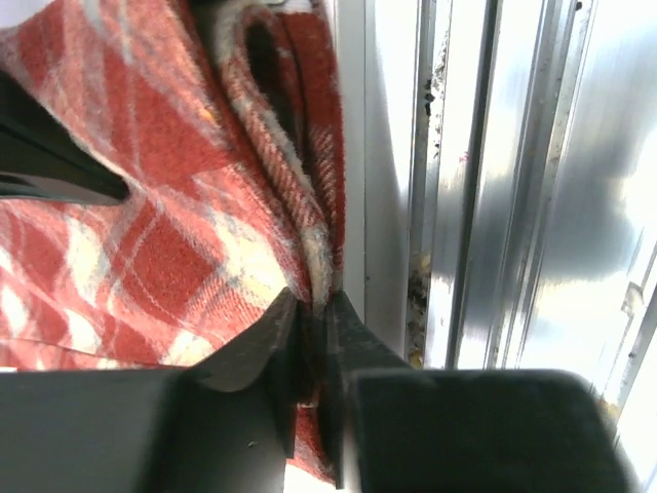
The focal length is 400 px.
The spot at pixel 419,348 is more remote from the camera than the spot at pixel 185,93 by 2.5 cm.
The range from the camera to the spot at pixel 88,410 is 3.2 cm.
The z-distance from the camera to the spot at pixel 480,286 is 12.1 cm.
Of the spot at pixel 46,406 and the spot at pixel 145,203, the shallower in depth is the spot at pixel 46,406.
